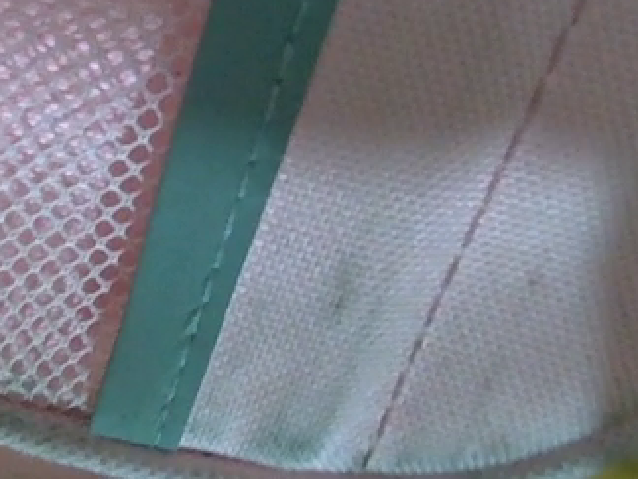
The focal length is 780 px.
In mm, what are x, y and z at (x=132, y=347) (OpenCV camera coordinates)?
(-21, 12, 85)

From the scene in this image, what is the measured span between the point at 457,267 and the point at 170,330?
31 millimetres

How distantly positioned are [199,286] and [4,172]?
0.92 inches

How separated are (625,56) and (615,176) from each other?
0.01m

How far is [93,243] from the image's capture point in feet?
0.26

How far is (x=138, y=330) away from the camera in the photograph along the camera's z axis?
0.08 meters

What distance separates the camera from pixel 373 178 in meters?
0.08

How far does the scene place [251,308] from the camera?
8.4 cm

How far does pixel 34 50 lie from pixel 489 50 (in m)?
0.04

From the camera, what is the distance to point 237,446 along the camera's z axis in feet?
0.30

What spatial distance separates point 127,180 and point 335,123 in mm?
22

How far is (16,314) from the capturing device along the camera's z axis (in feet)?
0.27

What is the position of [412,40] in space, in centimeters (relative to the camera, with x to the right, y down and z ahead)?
(0.8, -1.8, 7.1)

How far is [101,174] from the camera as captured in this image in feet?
0.25

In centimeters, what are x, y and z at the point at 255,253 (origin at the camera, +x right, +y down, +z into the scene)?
(-0.7, 0.1, 8.1)

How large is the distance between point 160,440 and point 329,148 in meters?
0.04

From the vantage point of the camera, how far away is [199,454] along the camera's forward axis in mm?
92

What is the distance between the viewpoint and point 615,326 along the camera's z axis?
8.8 cm
